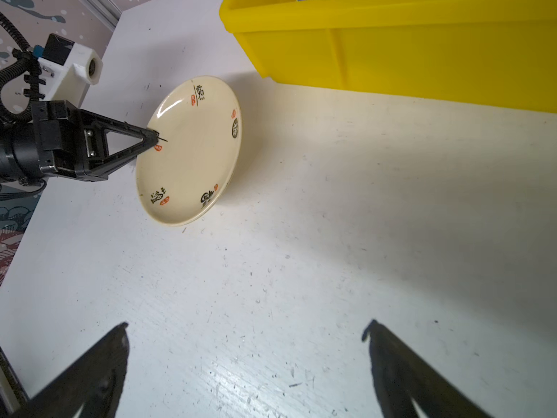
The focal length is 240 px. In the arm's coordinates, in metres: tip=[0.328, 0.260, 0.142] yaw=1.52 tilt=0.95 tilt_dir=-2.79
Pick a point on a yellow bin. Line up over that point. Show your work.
Yellow bin: pixel (484, 45)
Going straight down, the gripper lands at: (324, 321)
Gap right in the picture ≈ 0.125 m
Gap up in the picture ≈ 0.148 m
Picture right, in the arm's axes = (cos(yaw), sin(yaw)) = (cos(1.52), sin(1.52)) = (0.051, 0.999)
Picture up, in the arm's axes = (-sin(yaw), cos(yaw)) = (-0.999, 0.051)
Move = gap right * picture right + gap up * picture up = 0.125 * (0.051, 0.999) + 0.148 * (-0.999, 0.051) = (-0.141, 0.132) m
Target = tip + move = (0.328, 0.260) + (-0.141, 0.132) = (0.187, 0.392) m
Length of the move = sqrt((-0.141)^2 + 0.132^2) = 0.193 m
Lined up before moving (within 0.02 m)? 0.193 >= 0.02, so no
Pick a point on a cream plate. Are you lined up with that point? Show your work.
Cream plate: pixel (184, 171)
Going straight down, the gripper lands at: (324, 321)
Gap right in the picture ≈ -0.147 m
Gap up in the picture ≈ 0.153 m
Picture right, in the arm's axes = (cos(yaw), sin(yaw)) = (cos(1.52), sin(1.52)) = (0.051, 0.999)
Picture up, in the arm's axes = (-sin(yaw), cos(yaw)) = (-0.999, 0.051)
Move = gap right * picture right + gap up * picture up = -0.147 * (0.051, 0.999) + 0.153 * (-0.999, 0.051) = (-0.160, -0.139) m
Target = tip + move = (0.328, 0.260) + (-0.160, -0.139) = (0.168, 0.121) m
Length of the move = sqrt((-0.160)^2 + (-0.139)^2) = 0.212 m
Lined up (within 0.02 m)? 0.212 >= 0.02, so no
